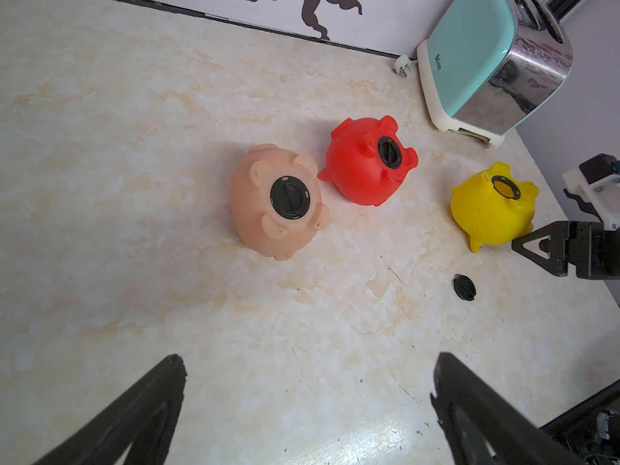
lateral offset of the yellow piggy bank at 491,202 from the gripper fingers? 28 centimeters to the right
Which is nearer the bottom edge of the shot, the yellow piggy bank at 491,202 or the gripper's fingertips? the gripper's fingertips
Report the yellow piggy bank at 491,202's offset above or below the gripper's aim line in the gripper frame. 6 centimeters down
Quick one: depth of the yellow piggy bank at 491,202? about 39 centimeters
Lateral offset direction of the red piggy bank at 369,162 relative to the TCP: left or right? right
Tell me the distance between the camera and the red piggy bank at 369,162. about 33 centimeters
